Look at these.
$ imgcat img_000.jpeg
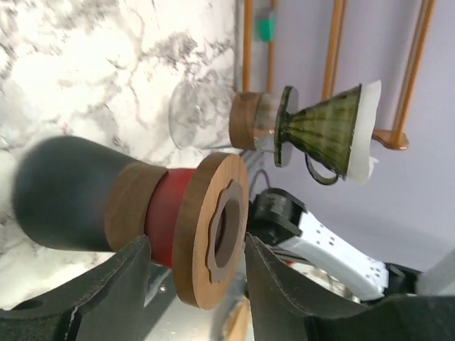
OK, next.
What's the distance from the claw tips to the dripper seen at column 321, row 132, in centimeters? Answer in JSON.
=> {"estimate_cm": 24.6}
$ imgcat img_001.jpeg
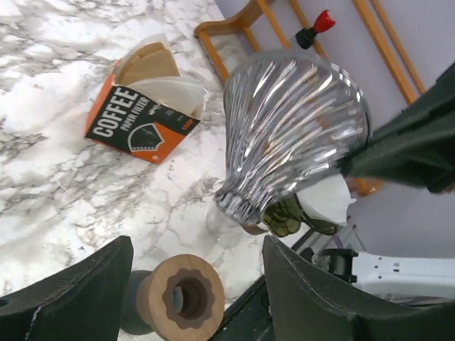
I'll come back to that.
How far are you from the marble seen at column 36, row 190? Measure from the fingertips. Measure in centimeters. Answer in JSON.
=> {"estimate_cm": 37.4}
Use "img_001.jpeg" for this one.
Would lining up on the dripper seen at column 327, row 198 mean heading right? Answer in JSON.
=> {"estimate": true}
